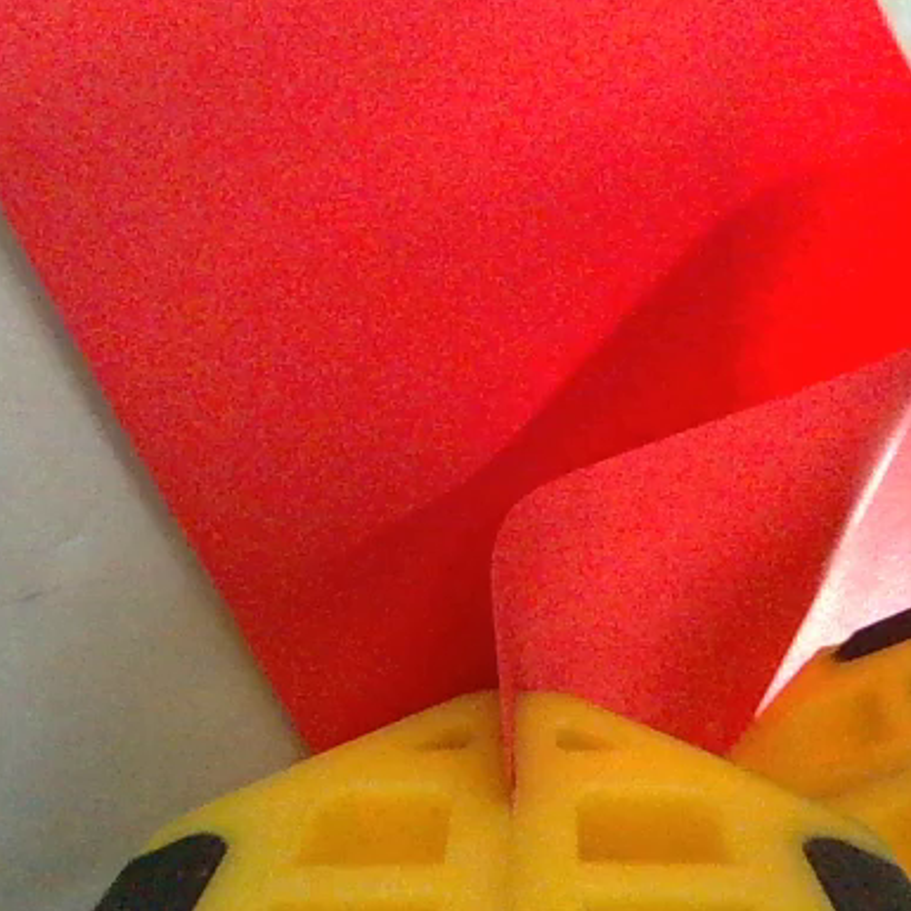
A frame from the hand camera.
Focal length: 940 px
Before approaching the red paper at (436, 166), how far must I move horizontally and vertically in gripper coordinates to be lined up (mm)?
7 millimeters left / 55 millimeters up
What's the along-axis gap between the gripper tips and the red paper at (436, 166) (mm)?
11 millimeters
